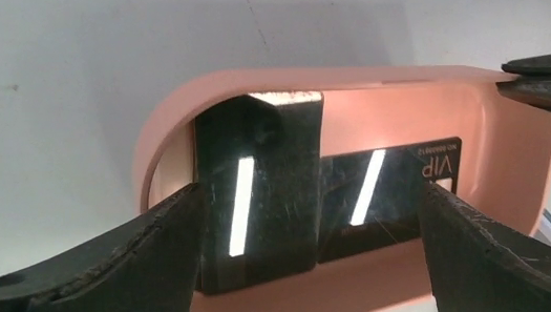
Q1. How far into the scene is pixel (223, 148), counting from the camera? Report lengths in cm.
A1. 17 centimeters, roughly.

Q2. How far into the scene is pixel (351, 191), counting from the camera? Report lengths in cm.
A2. 20 centimeters, roughly.

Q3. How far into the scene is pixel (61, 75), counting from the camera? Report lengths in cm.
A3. 21 centimeters, roughly.

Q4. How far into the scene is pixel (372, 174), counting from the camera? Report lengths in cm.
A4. 21 centimeters, roughly.

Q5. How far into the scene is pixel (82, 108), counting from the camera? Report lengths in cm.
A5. 21 centimeters, roughly.

